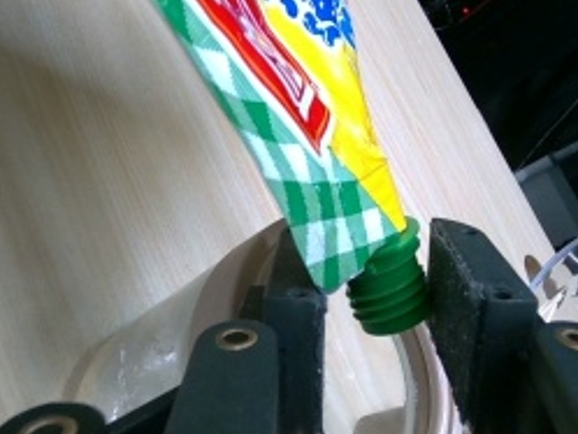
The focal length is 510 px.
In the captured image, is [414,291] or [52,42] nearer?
[414,291]

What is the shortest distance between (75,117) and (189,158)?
0.171 feet

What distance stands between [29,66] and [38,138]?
1.36 inches

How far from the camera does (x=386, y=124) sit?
0.396m

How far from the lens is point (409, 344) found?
0.143 meters

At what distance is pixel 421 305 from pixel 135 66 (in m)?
0.207

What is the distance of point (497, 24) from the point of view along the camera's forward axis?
188.4 centimetres

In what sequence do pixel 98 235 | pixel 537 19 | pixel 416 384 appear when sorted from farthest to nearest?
1. pixel 537 19
2. pixel 98 235
3. pixel 416 384

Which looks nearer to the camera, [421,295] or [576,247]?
[421,295]

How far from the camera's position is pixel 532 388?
7.1cm

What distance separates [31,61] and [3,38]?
0.041 ft

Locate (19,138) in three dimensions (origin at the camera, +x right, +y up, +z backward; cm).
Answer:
(-10.0, 2.9, -19.8)

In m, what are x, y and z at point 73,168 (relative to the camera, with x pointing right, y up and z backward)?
(-0.084, 0.019, -0.206)

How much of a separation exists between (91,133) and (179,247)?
60mm

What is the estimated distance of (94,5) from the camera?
252 millimetres

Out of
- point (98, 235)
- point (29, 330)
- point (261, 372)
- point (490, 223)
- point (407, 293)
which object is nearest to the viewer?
point (261, 372)

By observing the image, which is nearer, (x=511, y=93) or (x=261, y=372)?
(x=261, y=372)

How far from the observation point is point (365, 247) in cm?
8.4

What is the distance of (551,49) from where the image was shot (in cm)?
173.3

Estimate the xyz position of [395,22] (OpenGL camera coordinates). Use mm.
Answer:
(109, 198, -508)

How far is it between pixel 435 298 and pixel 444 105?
0.443 meters

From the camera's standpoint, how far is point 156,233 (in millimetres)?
216

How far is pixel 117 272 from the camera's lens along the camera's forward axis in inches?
7.77
